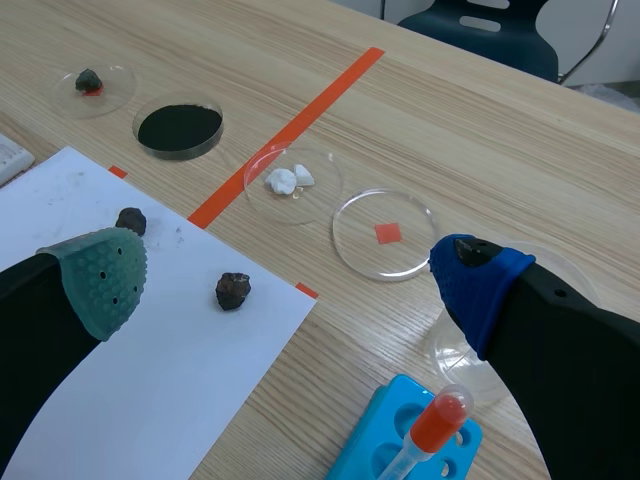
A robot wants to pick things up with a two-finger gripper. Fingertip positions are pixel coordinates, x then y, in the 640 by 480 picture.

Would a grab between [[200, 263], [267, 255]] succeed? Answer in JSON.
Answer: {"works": false, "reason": "misses"}

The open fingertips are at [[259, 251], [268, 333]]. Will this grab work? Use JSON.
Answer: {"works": false, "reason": "misses"}

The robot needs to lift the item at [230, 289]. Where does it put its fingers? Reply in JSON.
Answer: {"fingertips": [[204, 306], [265, 280]]}

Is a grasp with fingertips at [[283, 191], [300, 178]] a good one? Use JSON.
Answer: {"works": false, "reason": "too_narrow"}

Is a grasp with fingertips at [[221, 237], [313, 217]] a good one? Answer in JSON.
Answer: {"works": false, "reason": "misses"}

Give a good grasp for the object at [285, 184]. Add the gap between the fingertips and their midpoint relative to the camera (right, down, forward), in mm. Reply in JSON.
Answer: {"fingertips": [[288, 156], [289, 213]], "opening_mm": 68, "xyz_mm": [-34, -50, 360]}

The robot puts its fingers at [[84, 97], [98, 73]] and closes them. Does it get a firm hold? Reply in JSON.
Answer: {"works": true}

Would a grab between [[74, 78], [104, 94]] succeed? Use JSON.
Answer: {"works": true}

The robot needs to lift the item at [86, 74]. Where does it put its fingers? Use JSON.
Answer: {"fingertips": [[67, 84], [115, 86]]}

